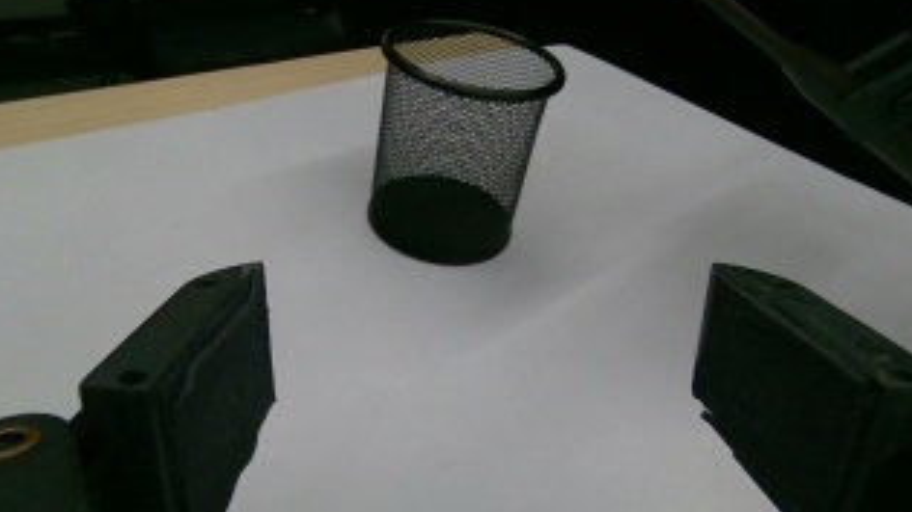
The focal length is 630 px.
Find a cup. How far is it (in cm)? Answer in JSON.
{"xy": [464, 137], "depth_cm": 28.9}
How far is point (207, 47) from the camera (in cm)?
102.6
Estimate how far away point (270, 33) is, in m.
1.114
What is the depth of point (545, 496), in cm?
24.0
